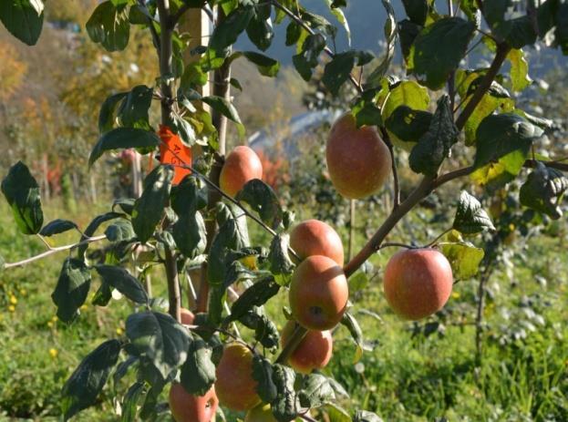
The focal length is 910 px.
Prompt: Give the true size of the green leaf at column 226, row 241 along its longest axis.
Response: About 0.084 m

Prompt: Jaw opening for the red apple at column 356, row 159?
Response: About 0.069 m

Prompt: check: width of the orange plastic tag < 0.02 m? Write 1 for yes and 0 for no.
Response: 0

